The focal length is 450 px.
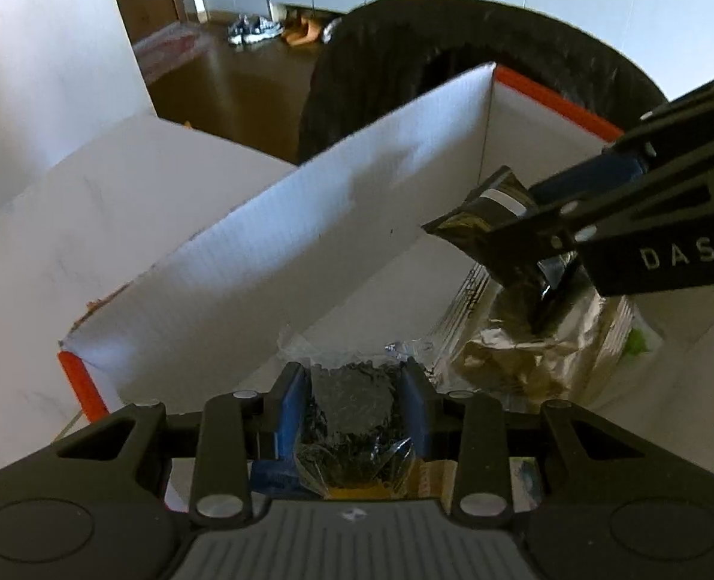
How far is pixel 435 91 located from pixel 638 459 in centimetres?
20.9

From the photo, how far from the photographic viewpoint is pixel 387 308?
278 mm

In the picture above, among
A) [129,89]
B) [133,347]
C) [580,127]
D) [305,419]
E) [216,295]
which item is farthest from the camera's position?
[129,89]

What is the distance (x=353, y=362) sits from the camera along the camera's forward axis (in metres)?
0.15

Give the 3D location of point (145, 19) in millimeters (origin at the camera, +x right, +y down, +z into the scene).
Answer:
(-1377, -1734, 2277)

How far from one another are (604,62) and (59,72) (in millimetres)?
1135

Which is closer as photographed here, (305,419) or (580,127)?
(305,419)

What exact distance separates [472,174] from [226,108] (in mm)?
1806

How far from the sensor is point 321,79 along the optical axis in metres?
0.60

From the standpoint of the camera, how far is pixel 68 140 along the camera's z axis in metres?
0.95

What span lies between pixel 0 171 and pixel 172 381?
3.450ft

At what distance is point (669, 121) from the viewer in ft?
0.44

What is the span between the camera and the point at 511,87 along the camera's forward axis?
0.24 meters

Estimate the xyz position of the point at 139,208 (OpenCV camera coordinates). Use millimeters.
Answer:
(-188, -69, 350)

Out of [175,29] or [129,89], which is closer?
[129,89]

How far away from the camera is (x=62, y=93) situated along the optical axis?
86.7cm

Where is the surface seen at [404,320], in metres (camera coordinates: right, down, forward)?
(0.029, 0.018, 0.272)

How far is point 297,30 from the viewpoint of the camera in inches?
83.84

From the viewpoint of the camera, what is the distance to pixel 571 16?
1.28 meters

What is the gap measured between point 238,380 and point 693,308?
0.921ft

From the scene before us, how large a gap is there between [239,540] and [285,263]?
176 millimetres

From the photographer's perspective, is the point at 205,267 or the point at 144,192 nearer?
the point at 205,267

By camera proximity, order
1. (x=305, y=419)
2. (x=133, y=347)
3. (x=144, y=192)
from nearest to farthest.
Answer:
(x=305, y=419), (x=133, y=347), (x=144, y=192)
